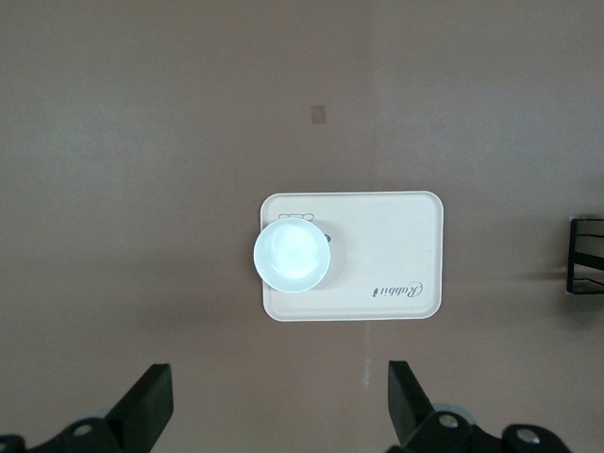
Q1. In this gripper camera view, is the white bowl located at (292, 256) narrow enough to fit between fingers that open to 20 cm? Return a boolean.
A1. true

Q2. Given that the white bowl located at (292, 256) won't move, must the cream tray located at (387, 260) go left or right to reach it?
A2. left

